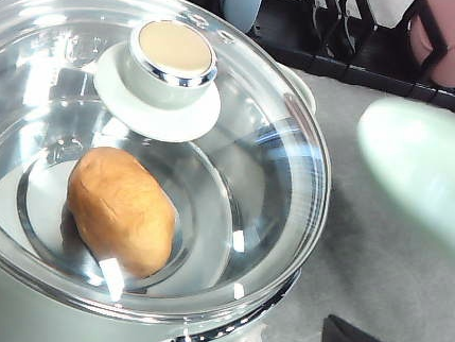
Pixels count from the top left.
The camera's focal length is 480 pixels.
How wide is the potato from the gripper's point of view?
Best guess: 8.7 centimeters.
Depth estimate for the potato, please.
The camera is 29.6 centimeters from the potato.
